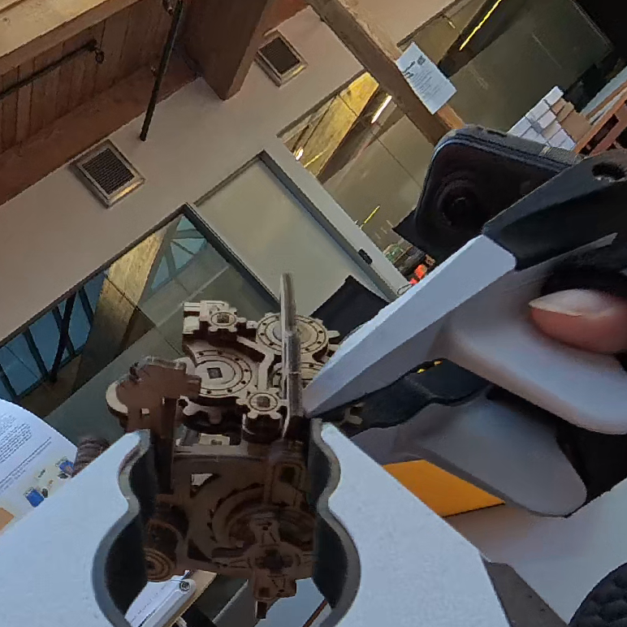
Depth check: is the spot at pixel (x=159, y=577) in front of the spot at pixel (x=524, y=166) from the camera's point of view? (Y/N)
Y.
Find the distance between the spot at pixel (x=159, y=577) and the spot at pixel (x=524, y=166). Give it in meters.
0.200
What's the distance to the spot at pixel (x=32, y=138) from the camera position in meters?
5.084
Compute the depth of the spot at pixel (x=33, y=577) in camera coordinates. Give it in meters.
0.081
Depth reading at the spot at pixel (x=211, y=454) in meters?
0.143
